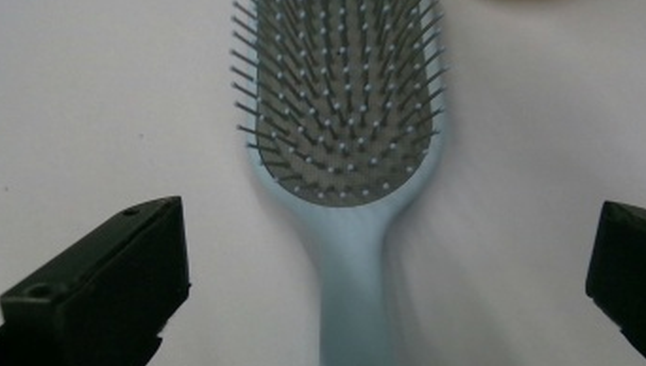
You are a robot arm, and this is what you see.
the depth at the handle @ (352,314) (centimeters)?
Estimated at 13.3 cm.

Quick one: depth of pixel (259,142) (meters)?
Its depth is about 0.146 m.

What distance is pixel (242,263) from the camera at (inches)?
Pixel (242,263) sits about 6.2 in away.

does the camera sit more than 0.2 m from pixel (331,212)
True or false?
False.

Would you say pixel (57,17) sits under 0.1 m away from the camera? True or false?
False.

